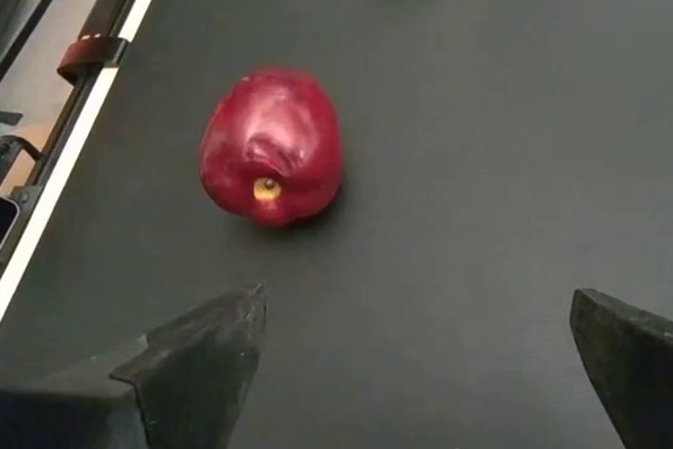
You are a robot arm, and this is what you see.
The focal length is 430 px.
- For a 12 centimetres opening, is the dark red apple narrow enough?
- Yes.
